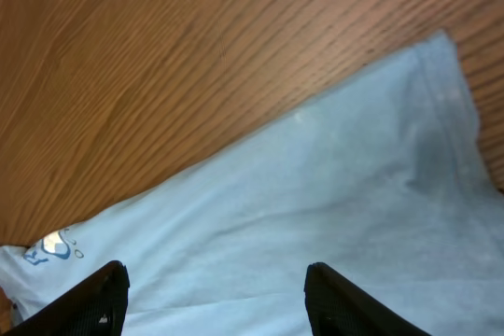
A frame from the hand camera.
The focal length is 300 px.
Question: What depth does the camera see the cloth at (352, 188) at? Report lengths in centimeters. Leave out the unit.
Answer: 22.3

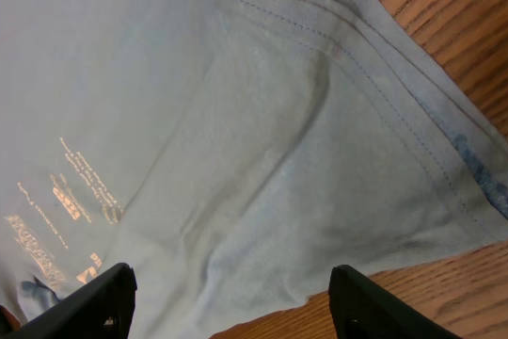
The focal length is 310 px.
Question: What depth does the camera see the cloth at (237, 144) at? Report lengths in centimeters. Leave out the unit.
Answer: 19.5

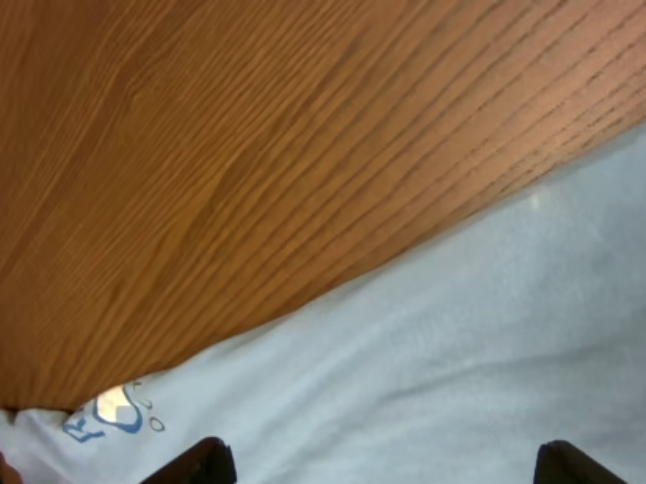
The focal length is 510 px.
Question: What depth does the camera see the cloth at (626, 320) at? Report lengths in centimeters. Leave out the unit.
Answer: 22.2

